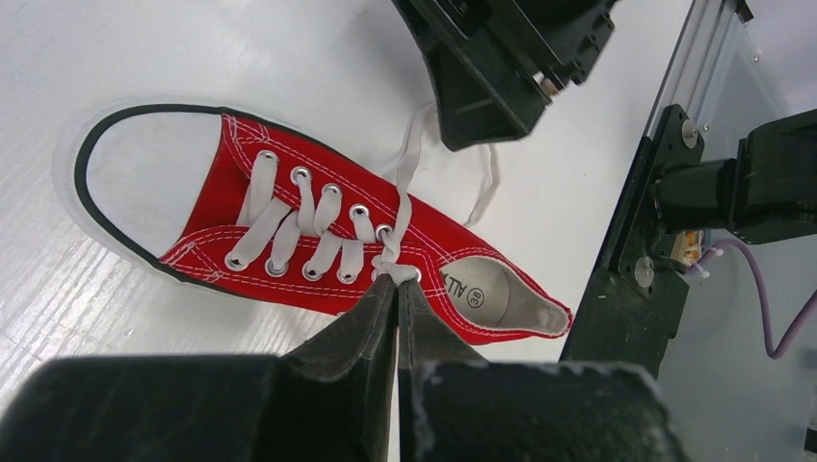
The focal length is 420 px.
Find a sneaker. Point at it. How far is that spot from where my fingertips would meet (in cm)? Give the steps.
Where the fingertips would meet: at (400, 282), depth ≈ 14.9 cm
Sneaker: at (223, 199), depth ≈ 17.9 cm
Ahead = object depth − fingertip depth = 17.9 − 14.9 = 3.0 cm
Right of the fingertips ≈ -7.7 cm
Down from the fingertips ≈ -3.2 cm
Distance = √(ahead² + right² + down²) = √(3.0² + (-7.7)² + (-3.2)²) = 8.9 cm
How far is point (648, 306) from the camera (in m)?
0.40
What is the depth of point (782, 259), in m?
0.56
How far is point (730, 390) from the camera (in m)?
0.48
